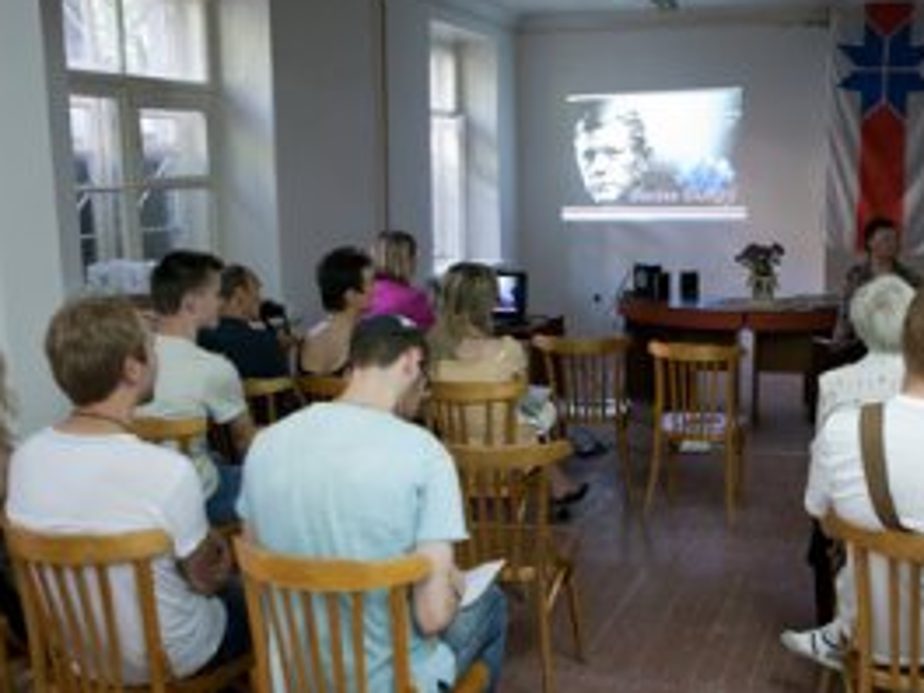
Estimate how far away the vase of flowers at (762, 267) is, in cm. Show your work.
Endpoints: (760, 242), (760, 300)
Actual span ≈ 33.7 cm
Span in pixels = 300 - 242 = 58 px
Focal length ≈ 1160 px
Depth = focal length * actual span / span in pixels = 1160 * 33.7 / 58 = 674.0 cm
